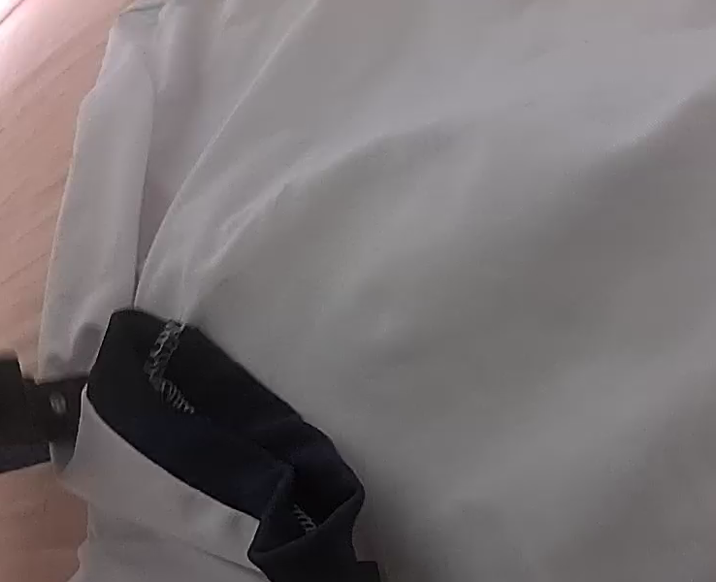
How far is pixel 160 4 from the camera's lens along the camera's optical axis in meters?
0.313

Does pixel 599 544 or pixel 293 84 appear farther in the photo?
pixel 293 84

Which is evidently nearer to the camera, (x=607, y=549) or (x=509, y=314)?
(x=607, y=549)

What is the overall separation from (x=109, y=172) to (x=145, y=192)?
0.022 metres

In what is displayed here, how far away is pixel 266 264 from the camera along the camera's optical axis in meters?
0.174

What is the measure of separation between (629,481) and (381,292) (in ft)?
0.230

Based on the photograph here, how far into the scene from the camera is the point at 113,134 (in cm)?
24.5

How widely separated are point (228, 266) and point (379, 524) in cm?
9.2

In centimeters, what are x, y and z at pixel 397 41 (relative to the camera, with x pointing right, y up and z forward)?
(1.3, 8.6, 19.3)

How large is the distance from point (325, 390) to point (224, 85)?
0.505 feet

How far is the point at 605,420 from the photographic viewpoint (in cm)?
10.6

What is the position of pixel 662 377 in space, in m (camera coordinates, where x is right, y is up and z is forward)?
(0.058, -0.014, 0.104)

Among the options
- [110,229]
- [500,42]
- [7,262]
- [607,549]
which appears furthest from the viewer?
[7,262]

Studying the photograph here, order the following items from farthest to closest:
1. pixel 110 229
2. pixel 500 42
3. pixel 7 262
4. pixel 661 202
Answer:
1. pixel 7 262
2. pixel 110 229
3. pixel 500 42
4. pixel 661 202

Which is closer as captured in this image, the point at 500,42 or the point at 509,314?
the point at 509,314

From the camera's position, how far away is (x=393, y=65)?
0.188 m

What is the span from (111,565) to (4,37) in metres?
0.770

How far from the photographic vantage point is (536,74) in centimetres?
15.6

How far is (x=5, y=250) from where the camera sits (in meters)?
0.317

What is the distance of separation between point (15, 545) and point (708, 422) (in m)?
0.236

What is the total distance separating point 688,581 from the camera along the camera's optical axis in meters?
0.085

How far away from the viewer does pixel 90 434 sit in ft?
0.526

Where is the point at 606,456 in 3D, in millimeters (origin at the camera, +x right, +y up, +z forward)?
(46, -29, 102)
